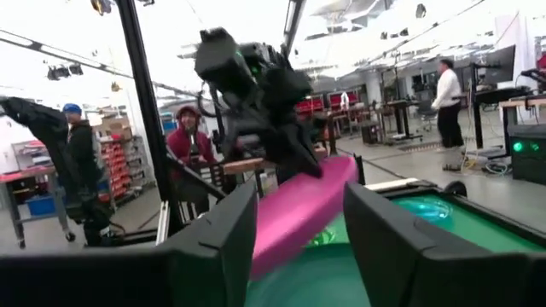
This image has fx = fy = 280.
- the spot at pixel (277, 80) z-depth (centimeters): 36.8
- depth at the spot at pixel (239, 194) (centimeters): 9.0
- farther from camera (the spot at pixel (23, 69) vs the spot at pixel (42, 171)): spot at pixel (23, 69)
